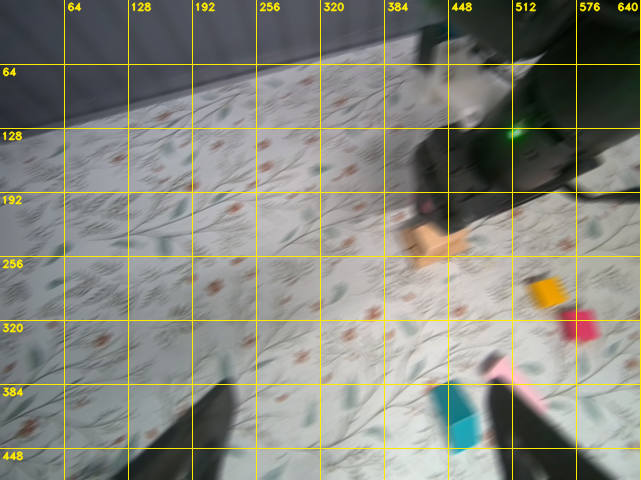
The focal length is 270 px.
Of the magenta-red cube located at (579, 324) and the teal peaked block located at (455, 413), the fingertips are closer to the teal peaked block.
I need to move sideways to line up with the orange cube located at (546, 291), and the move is 228 mm right.
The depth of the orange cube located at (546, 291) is 326 mm.
